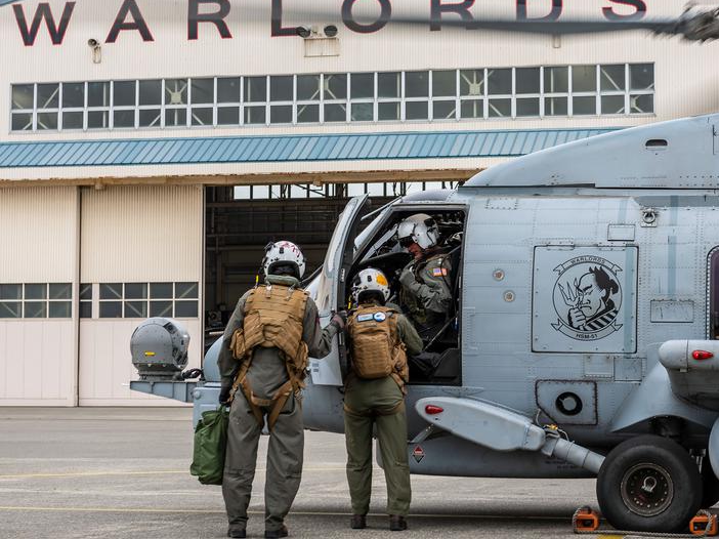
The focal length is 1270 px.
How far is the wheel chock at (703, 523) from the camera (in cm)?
901.6
